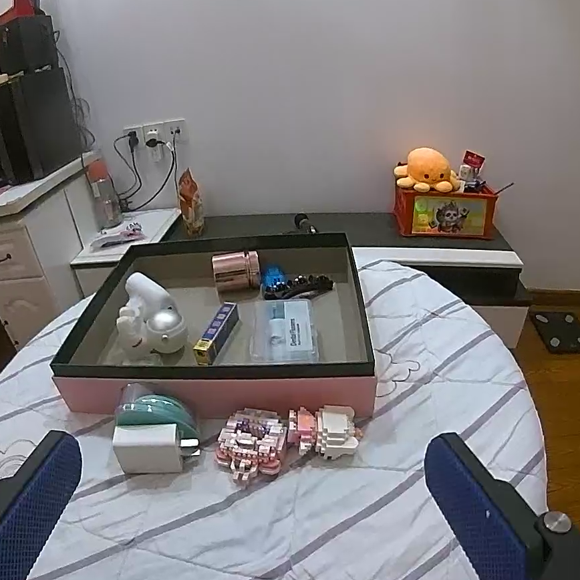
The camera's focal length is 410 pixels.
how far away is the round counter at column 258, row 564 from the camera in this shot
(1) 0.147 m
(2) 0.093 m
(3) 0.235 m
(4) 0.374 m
3
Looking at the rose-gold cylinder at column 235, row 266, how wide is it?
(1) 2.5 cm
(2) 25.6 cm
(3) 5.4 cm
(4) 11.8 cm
3
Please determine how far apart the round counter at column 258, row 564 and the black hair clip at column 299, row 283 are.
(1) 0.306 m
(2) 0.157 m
1
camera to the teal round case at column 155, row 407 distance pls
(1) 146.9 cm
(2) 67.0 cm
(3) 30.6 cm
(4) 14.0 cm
3
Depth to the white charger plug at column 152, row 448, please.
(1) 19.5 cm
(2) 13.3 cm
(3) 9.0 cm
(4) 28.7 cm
4
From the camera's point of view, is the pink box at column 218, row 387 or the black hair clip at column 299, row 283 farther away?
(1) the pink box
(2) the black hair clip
2
